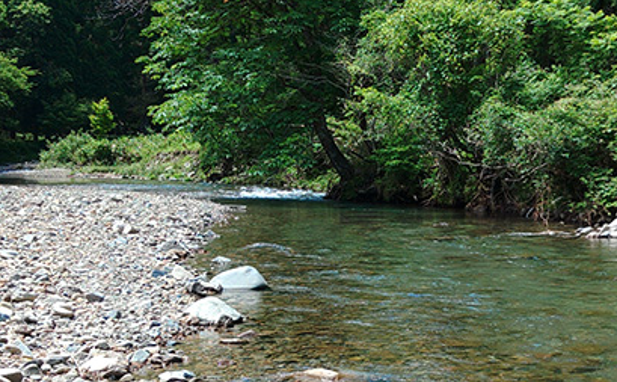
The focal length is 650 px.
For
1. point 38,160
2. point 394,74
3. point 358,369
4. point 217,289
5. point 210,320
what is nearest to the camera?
point 358,369

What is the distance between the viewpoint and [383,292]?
583 centimetres

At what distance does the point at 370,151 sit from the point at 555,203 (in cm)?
590

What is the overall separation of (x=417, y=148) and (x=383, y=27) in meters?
2.75

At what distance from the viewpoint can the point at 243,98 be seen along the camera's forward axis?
1604 cm

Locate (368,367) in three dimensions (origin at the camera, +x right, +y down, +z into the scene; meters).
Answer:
(0.37, 1.05, 3.88)

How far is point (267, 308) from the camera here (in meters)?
5.33

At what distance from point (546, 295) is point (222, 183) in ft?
63.9

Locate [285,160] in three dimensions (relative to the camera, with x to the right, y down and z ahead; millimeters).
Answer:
(-534, -757, 16170)

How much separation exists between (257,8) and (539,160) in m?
8.90

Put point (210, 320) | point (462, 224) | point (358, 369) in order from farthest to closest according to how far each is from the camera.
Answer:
point (462, 224)
point (210, 320)
point (358, 369)

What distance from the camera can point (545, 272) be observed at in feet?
21.6

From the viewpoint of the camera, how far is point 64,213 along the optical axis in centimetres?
1036

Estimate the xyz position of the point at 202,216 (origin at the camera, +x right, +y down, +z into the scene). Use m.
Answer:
(-1.80, 0.43, 11.52)

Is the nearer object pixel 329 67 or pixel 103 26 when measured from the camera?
pixel 329 67

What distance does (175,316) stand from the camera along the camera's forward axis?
16.2ft

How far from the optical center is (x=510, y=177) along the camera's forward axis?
12.9m

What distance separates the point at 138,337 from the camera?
4385 millimetres

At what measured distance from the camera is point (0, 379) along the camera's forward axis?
3309 millimetres

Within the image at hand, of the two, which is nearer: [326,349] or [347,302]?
[326,349]

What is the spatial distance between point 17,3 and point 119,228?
36.0 metres

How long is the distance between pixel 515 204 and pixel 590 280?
23.5 ft

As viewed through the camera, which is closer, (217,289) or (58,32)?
(217,289)
